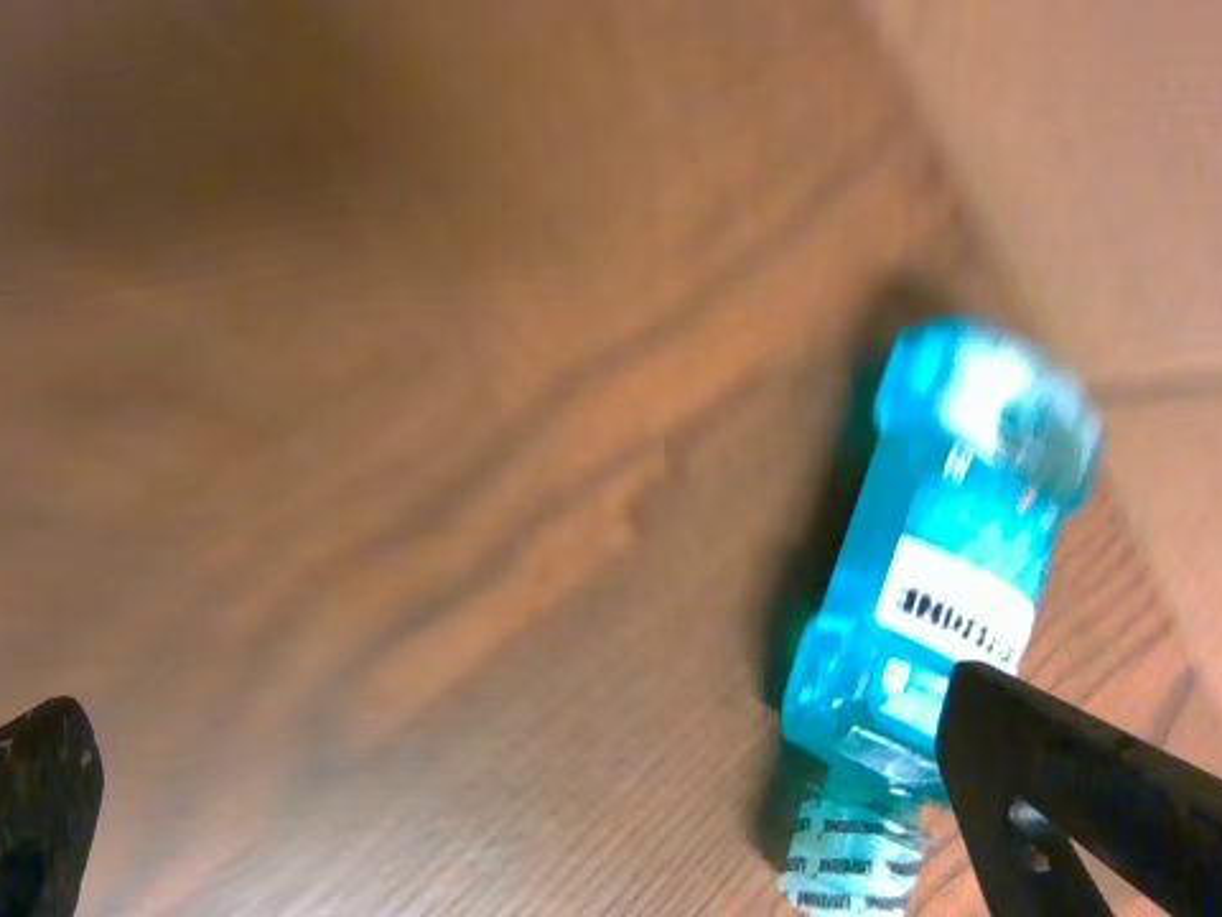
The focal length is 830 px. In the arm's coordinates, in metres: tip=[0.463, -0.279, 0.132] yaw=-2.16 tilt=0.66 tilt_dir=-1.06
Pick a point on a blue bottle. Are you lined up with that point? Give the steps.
Blue bottle: pixel (935, 599)
Spot straight below the gripper: (332, 659)
Error right in the image ≈ 0.165 m
Error up in the image ≈ 0.016 m
Image right, in the arm's axes = (cos(yaw), sin(yaw)) = (cos(-2.16), sin(-2.16)) = (-0.556, -0.831)
Image up, in the arm's axes = (-sin(yaw), cos(yaw)) = (0.831, -0.556)
Move = error right × image right + error up × image up = 0.165 × (-0.556, -0.831) + 0.016 × (0.831, -0.556) = (-0.078, -0.146) m
New position = tip + move = (0.463, -0.279) + (-0.078, -0.146) = (0.385, -0.425) m
Distance to move = √((-0.078)² + (-0.146)²) = 0.166 m
Lined up (within 0.02 m)? 0.166 ≥ 0.02, so no
